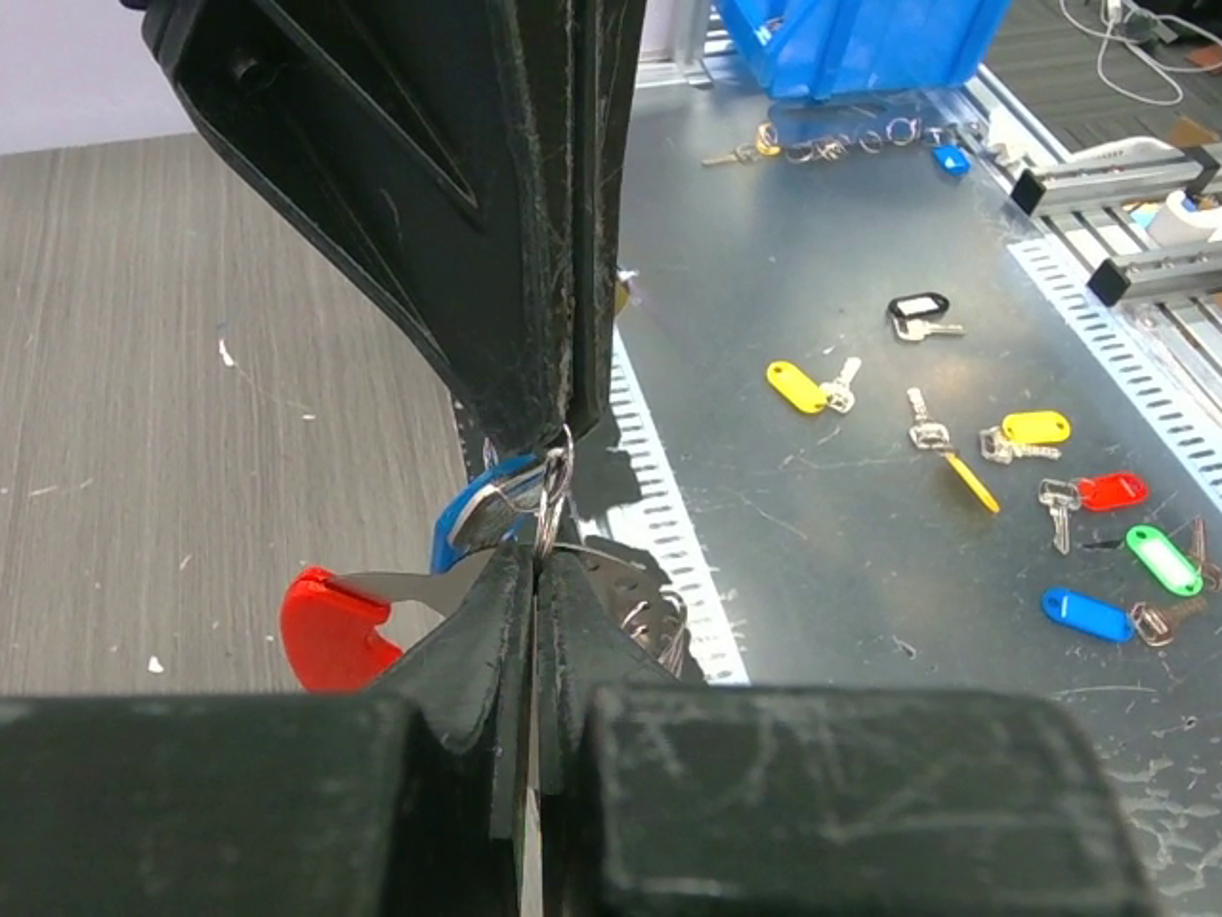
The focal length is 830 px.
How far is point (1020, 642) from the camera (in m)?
0.467
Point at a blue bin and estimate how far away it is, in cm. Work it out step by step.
Position in the image: (821, 48)
Opposite edges: (737, 49), (986, 49)
Size in pixels = 986 - 737 = 249 px
Actual size ≈ 23.1 cm
Distance from the camera = focal length × actual size / size in pixels = 830 × 23.1 / 249 = 77.0 cm
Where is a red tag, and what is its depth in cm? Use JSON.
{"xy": [1108, 491], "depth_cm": 52.4}
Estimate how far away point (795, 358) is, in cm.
59.1
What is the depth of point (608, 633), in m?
0.100
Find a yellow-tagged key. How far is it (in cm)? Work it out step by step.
Position in the image: (789, 381)
Opposite edges: (769, 364), (822, 408)
Size in pixels = √((822 - 769)² + (408 - 364)²) = 69 px
Actual size ≈ 4.9 cm
Distance from the camera = focal length × actual size / size in pixels = 830 × 4.9 / 69 = 58.9 cm
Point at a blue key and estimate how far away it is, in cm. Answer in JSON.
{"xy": [1081, 612], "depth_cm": 47.2}
